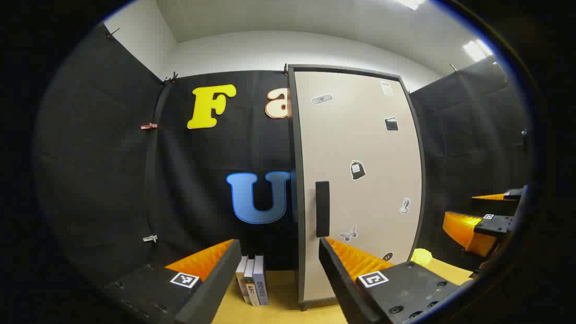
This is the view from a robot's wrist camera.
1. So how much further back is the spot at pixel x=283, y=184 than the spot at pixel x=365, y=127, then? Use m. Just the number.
0.421
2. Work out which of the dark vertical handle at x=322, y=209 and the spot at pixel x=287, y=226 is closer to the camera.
dark vertical handle at x=322, y=209
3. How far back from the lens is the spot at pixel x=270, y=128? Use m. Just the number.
0.866
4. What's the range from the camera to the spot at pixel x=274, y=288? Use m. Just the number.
0.569
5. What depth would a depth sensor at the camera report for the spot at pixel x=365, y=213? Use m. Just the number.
0.363
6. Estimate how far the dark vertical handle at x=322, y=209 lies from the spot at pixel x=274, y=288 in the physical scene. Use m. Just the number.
0.619
